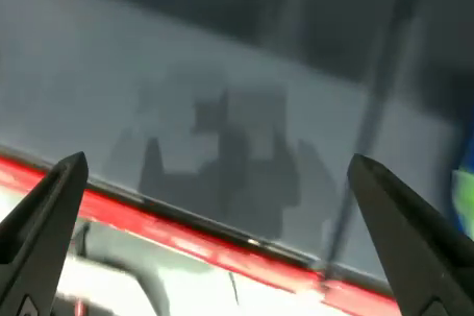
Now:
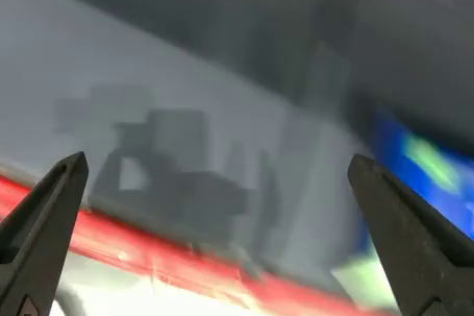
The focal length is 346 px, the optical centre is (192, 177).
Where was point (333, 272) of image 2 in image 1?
hidden
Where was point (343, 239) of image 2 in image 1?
hidden
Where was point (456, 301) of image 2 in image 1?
on the gripper
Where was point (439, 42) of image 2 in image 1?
out of view
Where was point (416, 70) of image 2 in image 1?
out of view
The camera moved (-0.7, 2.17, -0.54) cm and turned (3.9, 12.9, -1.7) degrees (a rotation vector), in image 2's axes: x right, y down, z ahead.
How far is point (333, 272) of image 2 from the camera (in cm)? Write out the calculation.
Match in image 1: hidden, so can't triangulate
Estimated depth ≈ 25.7 cm
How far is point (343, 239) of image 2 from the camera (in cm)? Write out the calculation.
Match in image 1: hidden, so can't triangulate
Estimated depth ≈ 26.5 cm
